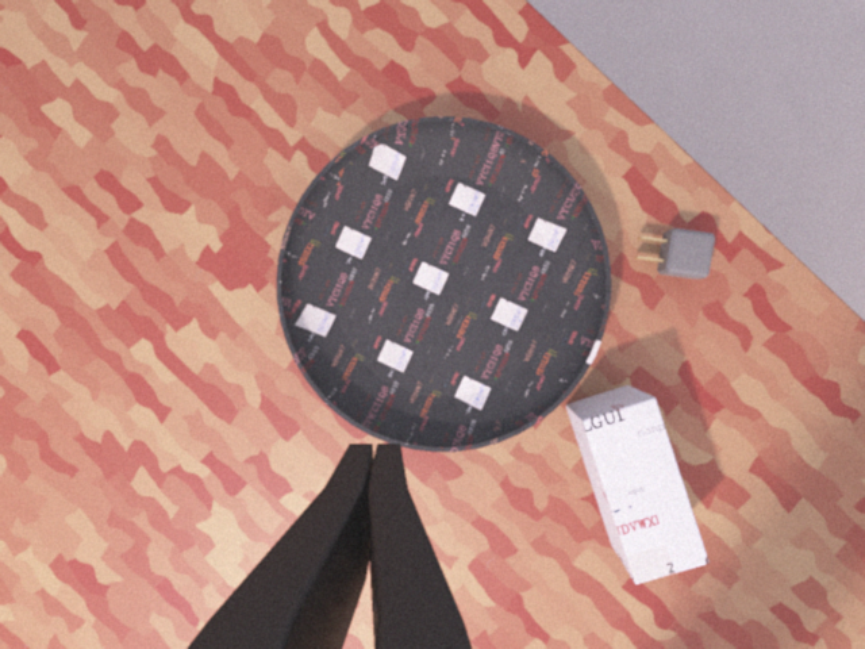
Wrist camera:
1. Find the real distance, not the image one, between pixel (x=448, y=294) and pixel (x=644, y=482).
16.5 centimeters
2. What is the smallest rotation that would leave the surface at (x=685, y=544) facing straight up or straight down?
0°
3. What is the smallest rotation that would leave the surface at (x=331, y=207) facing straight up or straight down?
29°
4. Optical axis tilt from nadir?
4°
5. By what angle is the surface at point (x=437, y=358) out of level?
0°
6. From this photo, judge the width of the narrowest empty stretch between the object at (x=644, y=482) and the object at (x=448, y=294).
0.9 centimeters
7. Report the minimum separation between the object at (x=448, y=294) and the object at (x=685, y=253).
2.4 centimeters
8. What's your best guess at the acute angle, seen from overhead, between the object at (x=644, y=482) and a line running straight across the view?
72°
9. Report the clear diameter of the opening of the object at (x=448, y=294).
20.4 centimeters
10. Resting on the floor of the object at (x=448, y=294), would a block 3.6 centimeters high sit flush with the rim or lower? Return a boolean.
false
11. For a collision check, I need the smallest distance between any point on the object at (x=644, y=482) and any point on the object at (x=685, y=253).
7.6 centimeters
